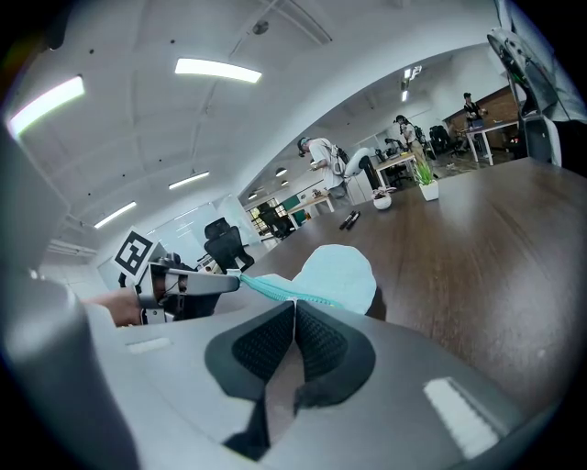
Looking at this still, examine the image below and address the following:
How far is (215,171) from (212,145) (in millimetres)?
1491

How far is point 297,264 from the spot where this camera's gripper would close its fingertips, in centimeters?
30.7

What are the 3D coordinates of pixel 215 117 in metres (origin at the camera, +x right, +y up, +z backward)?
(-1.914, 2.759, -2.439)

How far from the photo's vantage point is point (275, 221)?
2.981 metres

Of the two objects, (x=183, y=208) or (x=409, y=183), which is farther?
(x=183, y=208)

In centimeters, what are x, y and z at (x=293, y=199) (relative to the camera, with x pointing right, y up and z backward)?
(-9.5, 91.9, -374.9)

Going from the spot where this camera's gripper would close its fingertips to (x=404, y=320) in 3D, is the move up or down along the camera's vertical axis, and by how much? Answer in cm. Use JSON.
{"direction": "down", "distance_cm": 4.9}

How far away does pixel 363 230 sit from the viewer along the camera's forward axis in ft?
1.263

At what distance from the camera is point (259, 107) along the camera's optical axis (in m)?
2.696

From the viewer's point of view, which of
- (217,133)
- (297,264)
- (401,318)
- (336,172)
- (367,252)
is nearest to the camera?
(401,318)

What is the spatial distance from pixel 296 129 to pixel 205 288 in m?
3.394

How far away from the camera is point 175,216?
3698 mm

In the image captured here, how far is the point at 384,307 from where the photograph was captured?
0.503 feet

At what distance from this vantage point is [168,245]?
3.419 meters

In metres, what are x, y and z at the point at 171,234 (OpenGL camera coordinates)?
(-3.990, -0.051, -3.557)

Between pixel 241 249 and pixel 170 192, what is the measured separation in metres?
4.276

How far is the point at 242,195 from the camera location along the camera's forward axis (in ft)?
17.314

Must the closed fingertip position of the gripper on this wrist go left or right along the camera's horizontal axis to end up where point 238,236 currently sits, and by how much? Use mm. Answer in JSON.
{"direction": "left", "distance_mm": 776}

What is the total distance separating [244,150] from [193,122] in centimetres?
174.4

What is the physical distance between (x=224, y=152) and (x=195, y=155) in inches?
39.38

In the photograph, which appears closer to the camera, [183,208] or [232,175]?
[183,208]

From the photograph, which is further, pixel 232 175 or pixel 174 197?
pixel 232 175

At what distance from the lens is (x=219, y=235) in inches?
60.71

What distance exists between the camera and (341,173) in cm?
169.6

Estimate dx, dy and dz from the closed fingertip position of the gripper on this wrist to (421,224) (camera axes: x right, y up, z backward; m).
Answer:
(0.291, 0.072, -0.145)

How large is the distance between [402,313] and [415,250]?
133 mm

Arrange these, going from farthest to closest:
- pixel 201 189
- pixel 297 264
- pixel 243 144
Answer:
1. pixel 201 189
2. pixel 243 144
3. pixel 297 264
